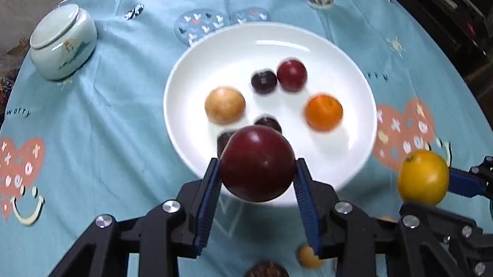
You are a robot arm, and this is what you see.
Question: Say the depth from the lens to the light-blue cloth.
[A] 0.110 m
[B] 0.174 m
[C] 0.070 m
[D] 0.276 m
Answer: [D]

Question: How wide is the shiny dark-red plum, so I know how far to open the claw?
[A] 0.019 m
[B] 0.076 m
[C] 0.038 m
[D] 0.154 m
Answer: [C]

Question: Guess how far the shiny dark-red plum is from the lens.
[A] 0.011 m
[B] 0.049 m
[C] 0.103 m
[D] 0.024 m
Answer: [C]

